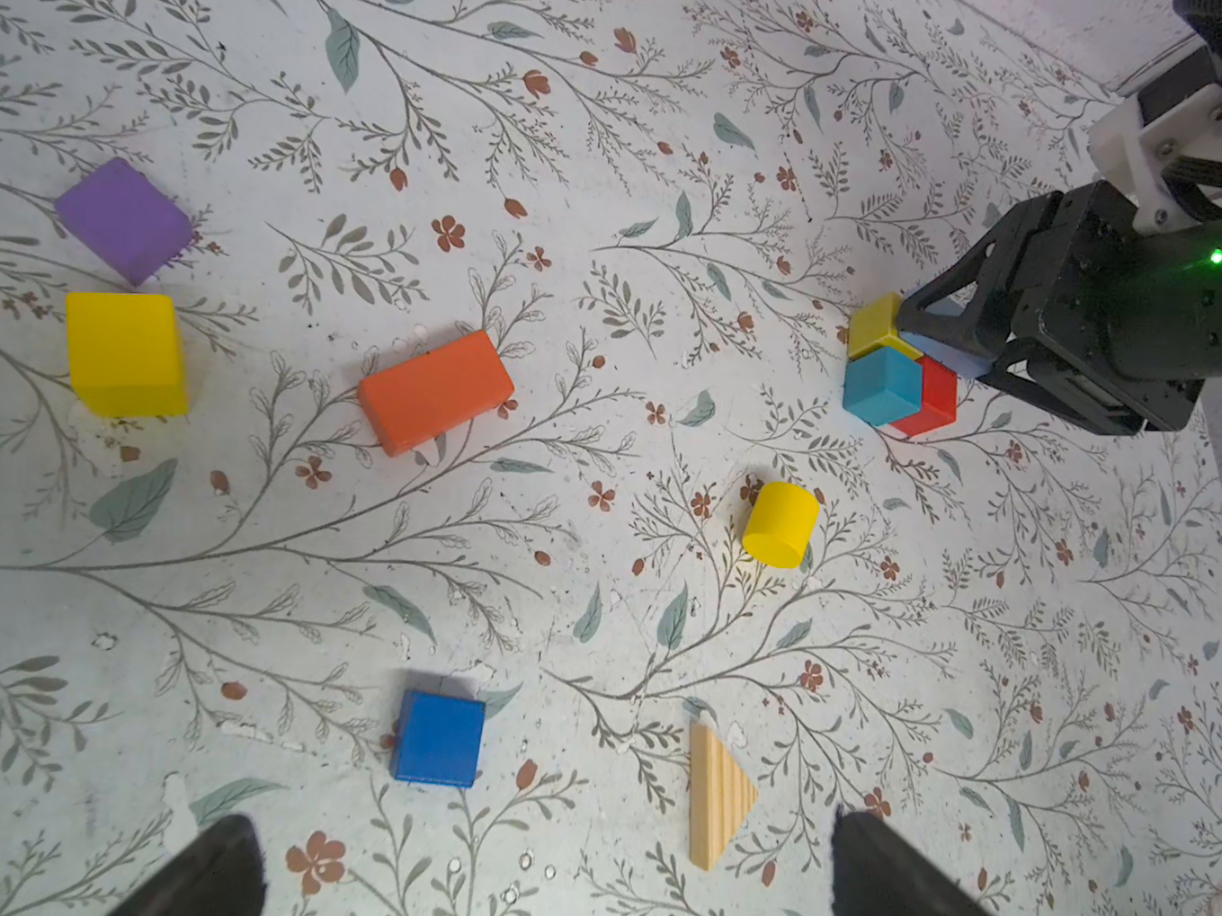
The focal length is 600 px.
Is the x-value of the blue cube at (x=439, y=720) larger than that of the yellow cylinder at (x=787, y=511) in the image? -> No
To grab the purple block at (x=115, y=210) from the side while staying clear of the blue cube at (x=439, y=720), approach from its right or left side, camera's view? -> Left
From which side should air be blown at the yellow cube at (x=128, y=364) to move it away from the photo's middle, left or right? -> Right
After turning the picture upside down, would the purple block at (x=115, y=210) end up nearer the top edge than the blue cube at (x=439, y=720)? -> No
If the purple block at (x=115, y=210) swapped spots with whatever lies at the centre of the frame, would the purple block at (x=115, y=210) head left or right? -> Right
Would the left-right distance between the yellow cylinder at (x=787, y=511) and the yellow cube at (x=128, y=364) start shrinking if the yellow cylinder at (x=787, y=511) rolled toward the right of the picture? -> No
